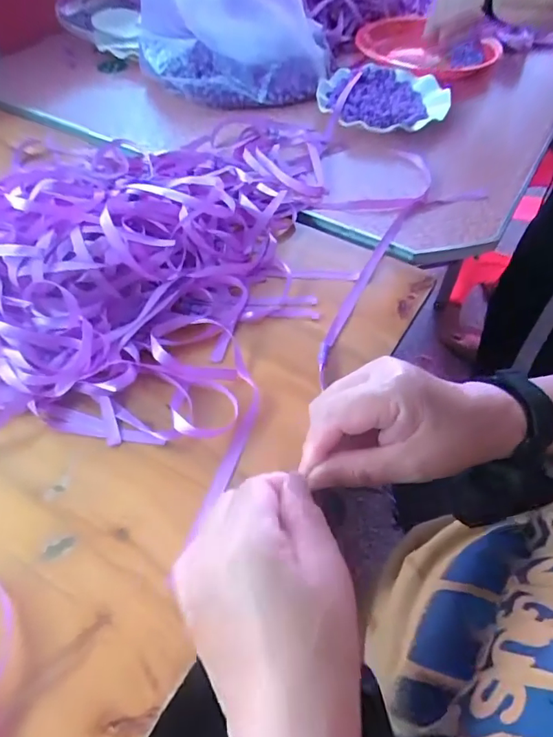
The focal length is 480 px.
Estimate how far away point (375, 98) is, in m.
0.664
